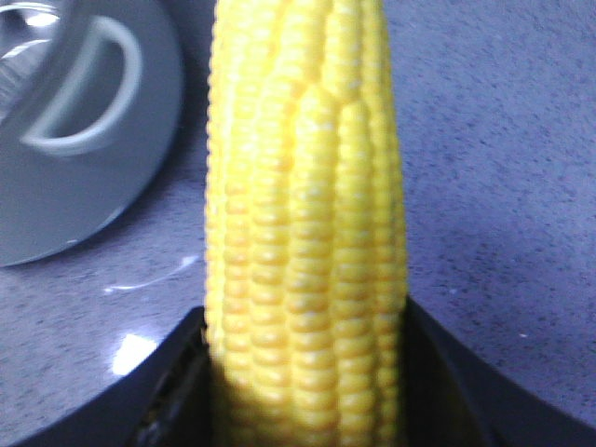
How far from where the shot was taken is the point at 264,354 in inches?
3.42

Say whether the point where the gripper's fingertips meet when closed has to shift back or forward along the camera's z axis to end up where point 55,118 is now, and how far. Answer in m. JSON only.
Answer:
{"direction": "forward", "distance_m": 0.097}

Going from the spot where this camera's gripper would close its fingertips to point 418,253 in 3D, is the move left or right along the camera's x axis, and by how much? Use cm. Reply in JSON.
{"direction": "right", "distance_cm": 7.7}

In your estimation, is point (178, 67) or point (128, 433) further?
point (178, 67)

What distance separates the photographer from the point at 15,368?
0.309 metres

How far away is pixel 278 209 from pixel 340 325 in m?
0.026

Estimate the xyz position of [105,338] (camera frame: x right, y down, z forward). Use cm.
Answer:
(-12.6, 8.4, 30.7)

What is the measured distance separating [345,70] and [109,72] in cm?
17.6

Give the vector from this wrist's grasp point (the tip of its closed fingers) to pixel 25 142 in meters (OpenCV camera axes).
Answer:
(-0.126, -0.064, 0.095)

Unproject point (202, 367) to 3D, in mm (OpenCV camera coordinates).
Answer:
(-17, 29, 85)

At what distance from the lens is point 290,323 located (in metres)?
0.087

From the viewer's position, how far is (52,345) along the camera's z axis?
0.310 m

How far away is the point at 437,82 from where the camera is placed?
12.84 inches

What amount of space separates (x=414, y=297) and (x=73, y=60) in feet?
0.750

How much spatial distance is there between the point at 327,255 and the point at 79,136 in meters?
0.161

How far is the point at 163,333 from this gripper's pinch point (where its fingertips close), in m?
0.212

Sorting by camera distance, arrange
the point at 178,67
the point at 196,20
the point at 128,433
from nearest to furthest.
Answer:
the point at 128,433
the point at 178,67
the point at 196,20

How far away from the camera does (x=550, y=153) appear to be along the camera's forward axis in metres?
0.302

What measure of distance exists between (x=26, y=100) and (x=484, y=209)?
26.3 centimetres

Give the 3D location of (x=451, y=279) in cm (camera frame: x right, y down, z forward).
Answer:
(9.8, 4.2, 28.9)

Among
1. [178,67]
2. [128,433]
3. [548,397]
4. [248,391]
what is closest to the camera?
[128,433]

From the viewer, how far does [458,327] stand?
0.281m

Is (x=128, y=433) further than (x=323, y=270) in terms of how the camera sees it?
No

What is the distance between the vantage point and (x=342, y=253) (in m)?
0.091

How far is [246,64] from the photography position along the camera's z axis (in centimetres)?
9.2

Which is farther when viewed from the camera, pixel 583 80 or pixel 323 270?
pixel 583 80

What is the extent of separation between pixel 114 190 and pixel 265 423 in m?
0.229
